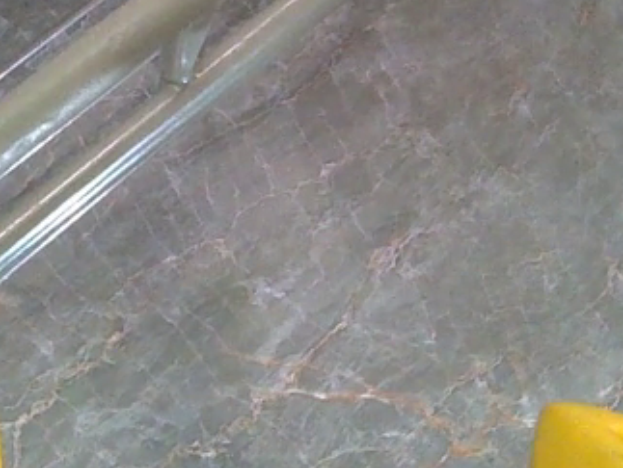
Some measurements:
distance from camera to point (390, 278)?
0.299 metres.
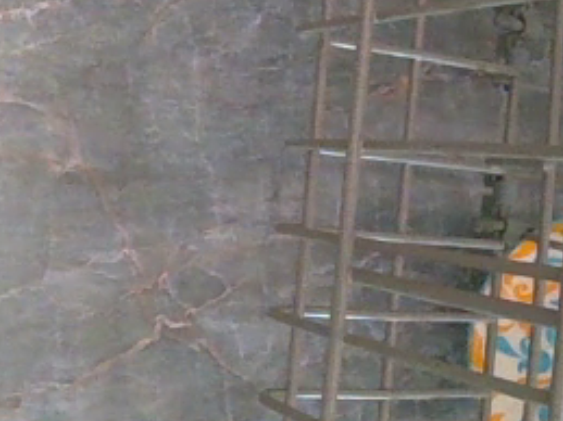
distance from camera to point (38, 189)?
0.283 metres.
